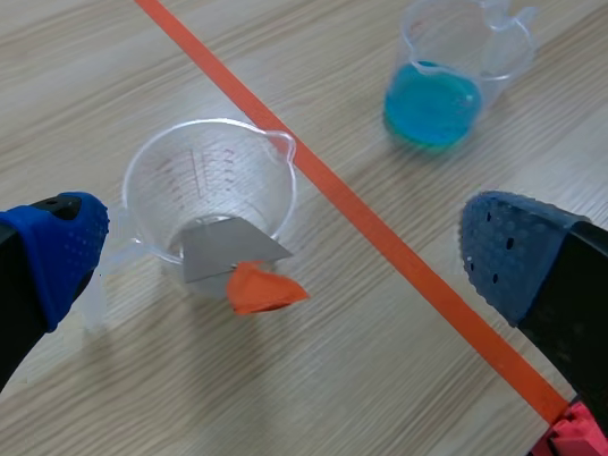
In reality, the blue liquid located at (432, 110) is 68 mm wide.
